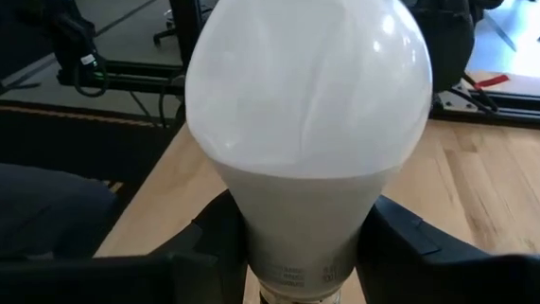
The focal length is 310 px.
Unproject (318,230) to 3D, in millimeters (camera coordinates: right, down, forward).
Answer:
(12, 19, 73)

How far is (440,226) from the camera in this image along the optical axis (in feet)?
1.100

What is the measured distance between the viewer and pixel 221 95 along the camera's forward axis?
6.8cm

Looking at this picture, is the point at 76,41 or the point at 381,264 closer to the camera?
the point at 381,264

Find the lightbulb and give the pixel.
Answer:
(305, 129)

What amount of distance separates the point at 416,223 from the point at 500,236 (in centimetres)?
33.9

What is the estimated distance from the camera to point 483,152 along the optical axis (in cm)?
42.0

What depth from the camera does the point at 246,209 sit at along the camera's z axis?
0.077 metres

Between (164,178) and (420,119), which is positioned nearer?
(420,119)

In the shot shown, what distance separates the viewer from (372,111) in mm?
62

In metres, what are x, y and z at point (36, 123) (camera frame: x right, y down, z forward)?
(-1.324, -0.162, 1.770)

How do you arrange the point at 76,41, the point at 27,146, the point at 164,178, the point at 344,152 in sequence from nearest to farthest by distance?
1. the point at 344,152
2. the point at 164,178
3. the point at 76,41
4. the point at 27,146

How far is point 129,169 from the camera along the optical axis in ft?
4.824

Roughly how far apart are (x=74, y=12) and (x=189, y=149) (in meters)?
0.328

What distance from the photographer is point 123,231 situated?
0.346m

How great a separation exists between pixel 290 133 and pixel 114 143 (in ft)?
5.741

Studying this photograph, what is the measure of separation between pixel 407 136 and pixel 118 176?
5.098 ft

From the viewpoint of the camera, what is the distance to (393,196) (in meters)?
0.370
